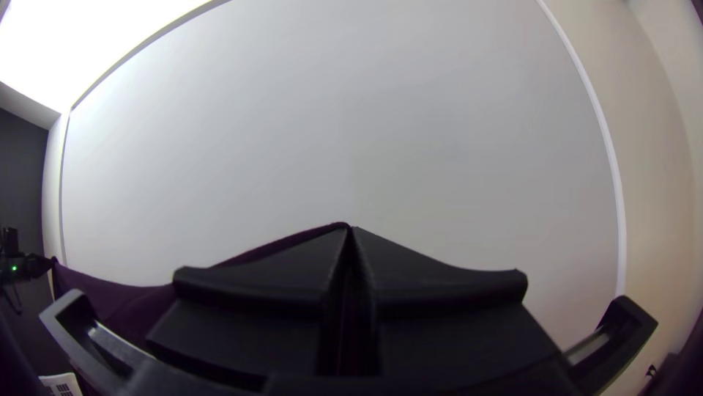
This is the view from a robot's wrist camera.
Does the gap between the lens and the spot at pixel (288, 129) exceed 200 mm? Yes.
What distance separates the spot at pixel (286, 166) from the camera? Around 429 mm.
please estimate depth for the spot at pixel (417, 68) Around 421 mm.
How much distance separates the camera from the spot at pixel (149, 272)? Around 419 mm.
700 mm — is the spot at pixel (155, 142) closer than that to the camera? Yes.
